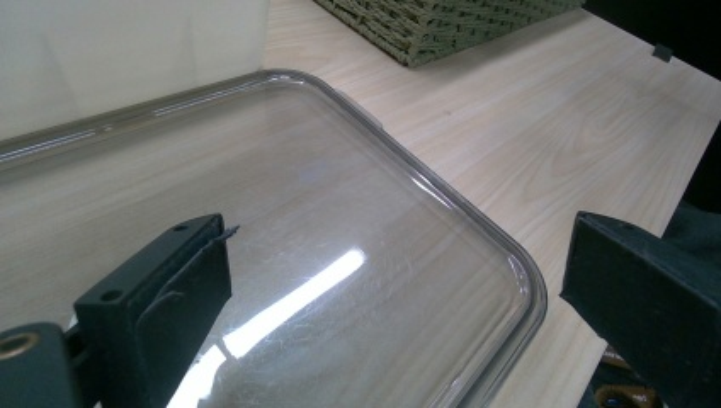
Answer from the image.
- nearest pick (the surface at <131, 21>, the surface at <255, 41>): The surface at <131, 21>.
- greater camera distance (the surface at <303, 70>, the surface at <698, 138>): The surface at <698, 138>.
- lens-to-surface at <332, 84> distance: 248 mm.
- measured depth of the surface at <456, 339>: 155 mm.
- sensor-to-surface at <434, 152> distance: 229 mm.
